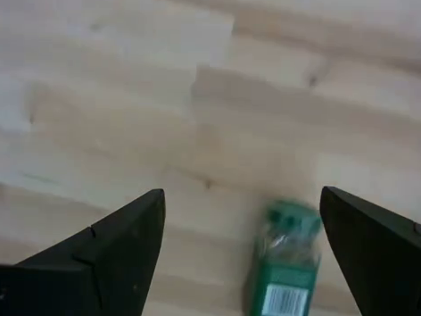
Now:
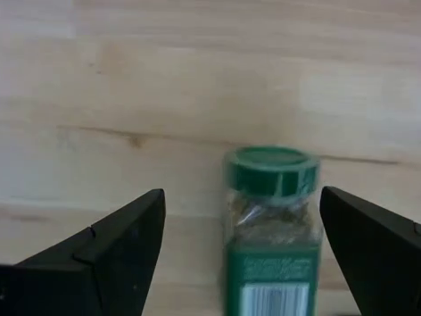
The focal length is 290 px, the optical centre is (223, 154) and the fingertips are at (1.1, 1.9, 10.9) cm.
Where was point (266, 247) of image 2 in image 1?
[285, 262]
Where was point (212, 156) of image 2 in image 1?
[256, 203]
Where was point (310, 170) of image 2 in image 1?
[317, 220]
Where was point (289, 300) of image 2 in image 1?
[294, 301]
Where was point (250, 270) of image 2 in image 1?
[273, 275]
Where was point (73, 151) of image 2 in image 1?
[167, 183]
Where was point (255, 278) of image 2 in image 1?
[276, 280]
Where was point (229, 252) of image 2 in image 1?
[262, 263]
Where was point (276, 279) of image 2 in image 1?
[289, 284]
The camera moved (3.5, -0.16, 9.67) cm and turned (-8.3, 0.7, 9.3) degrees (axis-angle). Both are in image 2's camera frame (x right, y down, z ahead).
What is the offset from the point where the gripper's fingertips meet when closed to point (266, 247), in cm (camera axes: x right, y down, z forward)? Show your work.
In image 1: (285, 262)
Lens distortion: small
Corrected for the turn = (285, 262) rotated by (8.3, -0.7, -9.3) degrees = (292, 206)
Shift in y = 206 - 247 = -41 px
Pixels from centre = 206 - 154 = 52 px
Depth = (focal length × move down - pixels from centre × move ahead) / shift = (290 × (-0.16) - 52 × 9.67) / (-41) = (-46.4 - 502.84) / (-41) = -549.24 / (-41) = 13.4 cm
Right of the camera = (x - centre x) × depth / focal length = (266 - 223) × 13.4 / 290 = 2.0 cm
Down from the camera = (y - centre y) × depth / focal length = (247 - 154) × 13.4 / 290 = 4.3 cm
Offset = (right, down, depth) - fingertips = (2.0, 4.3, 13.4) - (1.1, 1.9, 10.9) = (0.9, 2.4, 2.5) cm
Between the fingers? no
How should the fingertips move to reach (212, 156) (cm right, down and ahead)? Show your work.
In image 1: (256, 203)
Lens distortion: small
Corrected for the turn = (256, 203) rotated by (8.3, -0.7, -9.3) degrees = (256, 155)
Shift in x = 256 - 212 = 44 px
Pixels from centre = 256 - 223 = 33 px
Depth = (focal length × move right - pixels from centre × move ahead) / shift = (290 × 3.5 - 33 × 9.67) / 44 = (1015 - 319.11) / 44 = 695.89 / 44 = 15.8 cm
Right of the camera = (x - centre x) × depth / focal length = (212 - 223) × 15.8 / 290 = -0.6 cm
Down from the camera = (y - centre y) × depth / focal length = (156 - 154) × 15.8 / 290 = 0.1 cm
Offset = (right, down, depth) - fingertips = (-0.6, 0.1, 15.8) - (1.1, 1.9, 10.9) = (-1.7, -1.8, 4.9) cm
Between the fingers? no
